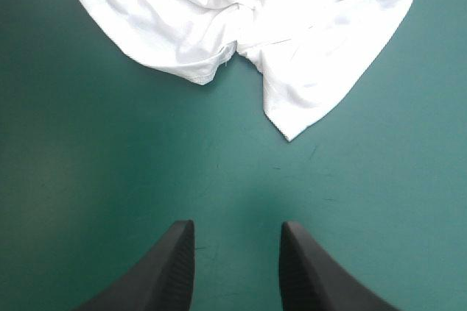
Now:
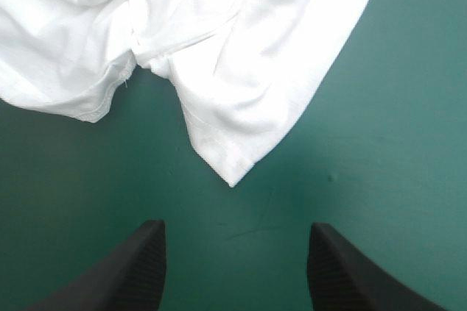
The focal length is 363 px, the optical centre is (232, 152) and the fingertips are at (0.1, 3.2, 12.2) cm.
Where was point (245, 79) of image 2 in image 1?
[309, 69]
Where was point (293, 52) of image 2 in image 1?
[344, 54]
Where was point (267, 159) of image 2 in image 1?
[315, 125]
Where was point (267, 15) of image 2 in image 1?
[331, 30]
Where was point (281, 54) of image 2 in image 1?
[336, 54]
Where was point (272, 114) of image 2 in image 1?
[323, 95]
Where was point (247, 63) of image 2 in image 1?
[313, 59]
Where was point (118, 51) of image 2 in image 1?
[228, 39]
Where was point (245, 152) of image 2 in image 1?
[301, 119]
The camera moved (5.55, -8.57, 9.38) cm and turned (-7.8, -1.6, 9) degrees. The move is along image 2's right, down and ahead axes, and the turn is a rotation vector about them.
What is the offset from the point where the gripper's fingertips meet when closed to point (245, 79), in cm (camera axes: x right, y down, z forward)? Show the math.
In image 1: (309, 69)
Lens distortion: small
With the camera's turn undone = (309, 69) rotated by (7.8, 1.6, -9) degrees = (305, 2)
Parallax in y = 2 − 79 = -77 px
Pixels from centre = 2 − 152 = -150 px
Depth = (focal length × move down − pixels from centre × move ahead) ÷ parallax = (363 × (-8.57) − (-150) × 9.38) ÷ (-77) = (-3110.91 − (-1407)) ÷ (-77) = -1703.91 ÷ (-77) = 22.1 cm
Right of the camera = (x − centre x) × depth ÷ focal length = (245 − 232) × 22.1 ÷ 363 = 0.8 cm
Down from the camera = (y − centre y) × depth ÷ focal length = (79 − 152) × 22.1 ÷ 363 = -4.4 cm
Offset = (right, down, depth) − fingertips = (0.8, -4.4, 22.1) − (0.1, 3.2, 12.2) = (0.7, -7.6, 9.9) cm
If I closed now, would that point be between the fingertips? no
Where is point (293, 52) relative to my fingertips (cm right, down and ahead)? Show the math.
In image 1: (344, 54)
Lens distortion: small
With the camera's turn undone = (344, 54) rotated by (7.8, 1.6, -9) degrees = (339, -21)
Parallax in y = -21 − 52 = -73 px
Pixels from centre = -21 − 152 = -173 px
Depth = (focal length × move down − pixels from centre × move ahead) ÷ parallax = (363 × (-8.57) − (-173) × 9.38) ÷ (-73) = (-3110.91 − (-1622.74)) ÷ (-73) = -1488.17 ÷ (-73) = 20.4 cm
Right of the camera = (x − centre x) × depth ÷ focal length = (293 − 232) × 20.4 ÷ 363 = 3.4 cm
Down from the camera = (y − centre y) × depth ÷ focal length = (52 − 152) × 20.4 ÷ 363 = -5.6 cm
Offset = (right, down, depth) − fingertips = (3.4, -5.6, 20.4) − (0.1, 3.2, 12.2) = (3.3, -8.8, 8.2) cm
If I closed now, would that point be between the fingertips? no
